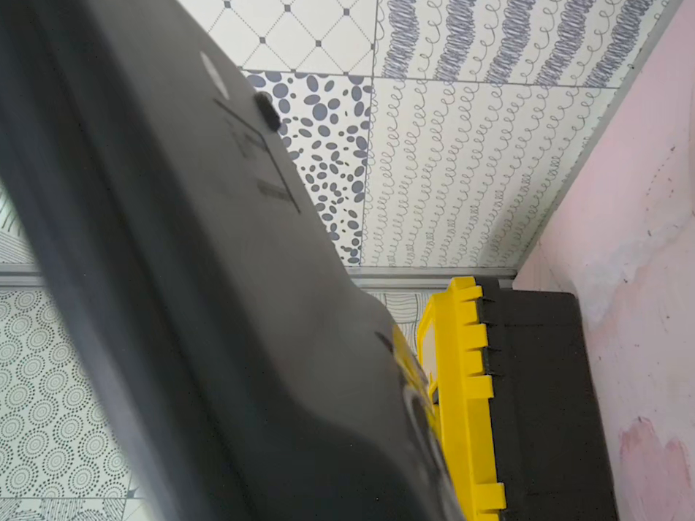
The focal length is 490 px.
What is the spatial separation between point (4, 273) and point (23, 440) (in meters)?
0.266

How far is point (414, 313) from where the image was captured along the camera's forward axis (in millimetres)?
845

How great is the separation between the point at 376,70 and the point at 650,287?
1.116ft

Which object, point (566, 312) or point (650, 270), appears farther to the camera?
point (566, 312)

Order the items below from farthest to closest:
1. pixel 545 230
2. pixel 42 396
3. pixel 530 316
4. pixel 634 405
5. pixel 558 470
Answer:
pixel 42 396 → pixel 545 230 → pixel 530 316 → pixel 558 470 → pixel 634 405

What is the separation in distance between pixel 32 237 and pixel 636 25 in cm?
57.0

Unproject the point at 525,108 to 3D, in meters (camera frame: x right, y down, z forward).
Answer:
(0.208, -0.164, 0.561)

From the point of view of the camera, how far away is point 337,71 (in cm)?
52.8

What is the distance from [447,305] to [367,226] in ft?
0.755

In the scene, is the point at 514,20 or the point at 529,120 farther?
the point at 529,120

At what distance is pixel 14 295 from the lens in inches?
33.62

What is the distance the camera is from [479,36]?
1.604 ft

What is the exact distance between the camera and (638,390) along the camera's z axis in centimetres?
45.8

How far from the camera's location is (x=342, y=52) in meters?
0.510

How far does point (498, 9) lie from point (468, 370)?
1.119 feet

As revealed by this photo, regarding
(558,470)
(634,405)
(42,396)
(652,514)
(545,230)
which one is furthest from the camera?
(42,396)

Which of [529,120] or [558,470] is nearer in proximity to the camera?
[558,470]

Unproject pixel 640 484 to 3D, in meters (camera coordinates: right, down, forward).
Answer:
(0.284, 0.202, 0.452)

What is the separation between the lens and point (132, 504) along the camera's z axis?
0.697 meters

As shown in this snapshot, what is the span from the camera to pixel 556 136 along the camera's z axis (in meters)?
0.593

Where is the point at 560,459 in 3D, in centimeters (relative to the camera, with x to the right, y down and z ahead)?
(22.5, 19.6, 49.8)

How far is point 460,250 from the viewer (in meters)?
0.808

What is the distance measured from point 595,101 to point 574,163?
0.318ft
